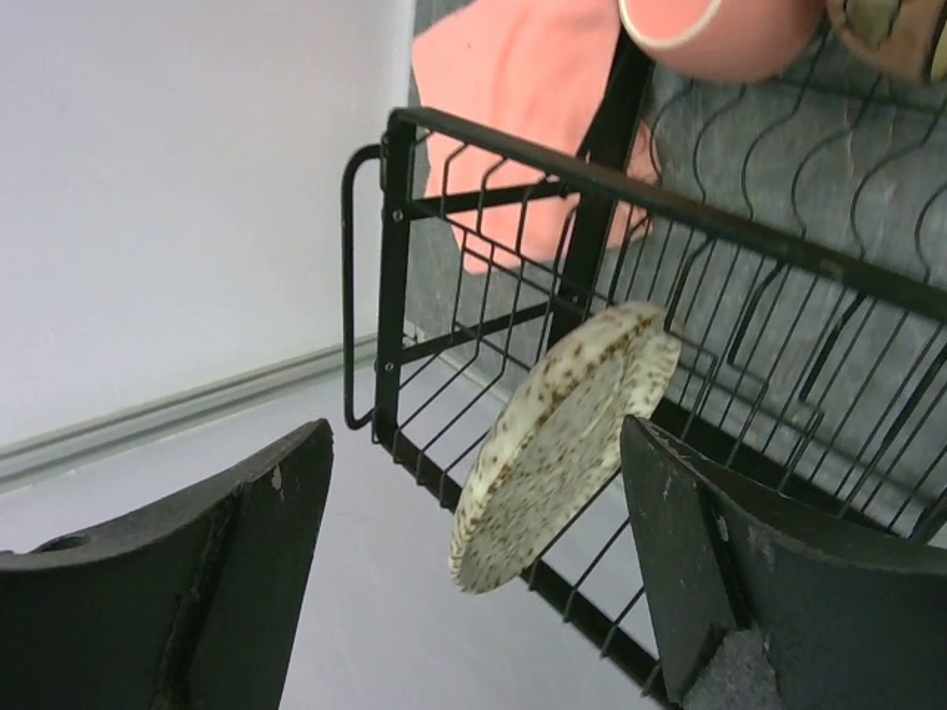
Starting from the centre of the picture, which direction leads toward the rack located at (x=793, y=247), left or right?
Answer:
right
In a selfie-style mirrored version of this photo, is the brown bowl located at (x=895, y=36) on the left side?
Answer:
yes
